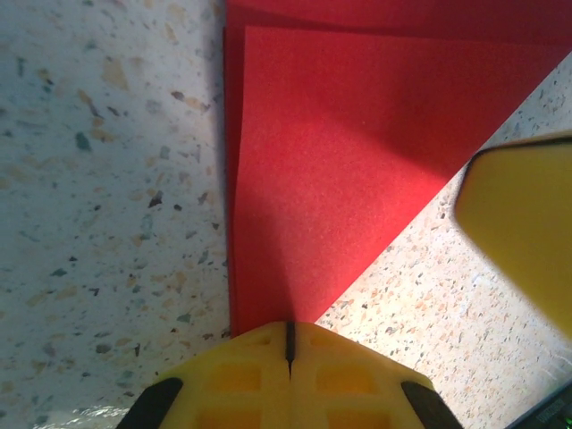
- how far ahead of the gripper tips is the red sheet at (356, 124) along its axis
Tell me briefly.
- Approximately 1.4 cm.
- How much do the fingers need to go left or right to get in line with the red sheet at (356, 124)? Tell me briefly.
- Around 1.5 cm right.
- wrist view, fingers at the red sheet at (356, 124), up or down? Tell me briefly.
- That's a move up.
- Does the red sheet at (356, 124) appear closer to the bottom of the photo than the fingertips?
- No.
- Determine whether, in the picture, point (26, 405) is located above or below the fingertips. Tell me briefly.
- Point (26, 405) appears below the fingertips in the picture.
